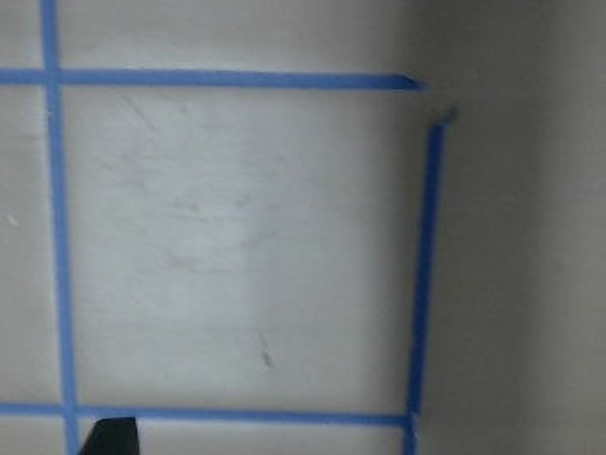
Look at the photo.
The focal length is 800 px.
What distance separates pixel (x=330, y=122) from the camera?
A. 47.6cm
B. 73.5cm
A
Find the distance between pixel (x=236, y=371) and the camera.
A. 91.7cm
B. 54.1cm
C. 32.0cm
B
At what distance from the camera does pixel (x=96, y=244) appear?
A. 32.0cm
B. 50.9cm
B
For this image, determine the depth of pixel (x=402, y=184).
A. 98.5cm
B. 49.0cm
B
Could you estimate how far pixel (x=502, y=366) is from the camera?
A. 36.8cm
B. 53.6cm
B
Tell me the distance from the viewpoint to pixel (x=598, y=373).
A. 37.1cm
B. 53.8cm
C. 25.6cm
B
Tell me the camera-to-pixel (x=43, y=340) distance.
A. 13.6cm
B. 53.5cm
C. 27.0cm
B
